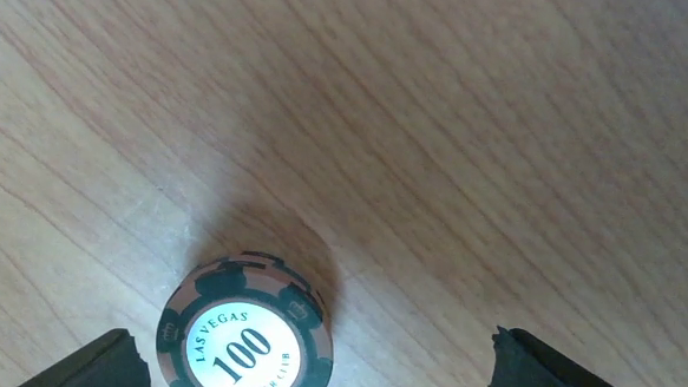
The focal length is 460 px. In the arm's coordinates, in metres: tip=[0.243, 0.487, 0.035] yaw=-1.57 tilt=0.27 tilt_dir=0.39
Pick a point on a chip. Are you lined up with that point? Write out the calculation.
Chip: at (243, 336)
Going straight down, the gripper lands at: (318, 341)
Error right in the image: about -0.016 m
Error up in the image: about 0.000 m
Image right, in the arm's axes = (cos(yaw), sin(yaw)) = (cos(-1.57), sin(-1.57)) = (0.001, -1.000)
Image up, in the arm's axes = (-sin(yaw), cos(yaw)) = (1.000, 0.001)
Move = error right * image right + error up * image up = -0.016 * (0.001, -1.000) + 0.000 * (1.000, 0.001) = (0.000, 0.016) m
New position = tip + move = (0.243, 0.487) + (0.000, 0.016) = (0.243, 0.503) m
Distance to move = sqrt(0.000^2 + 0.016^2) = 0.016 m
Lined up (within 0.02 m)? 0.016 < 0.02, so yes
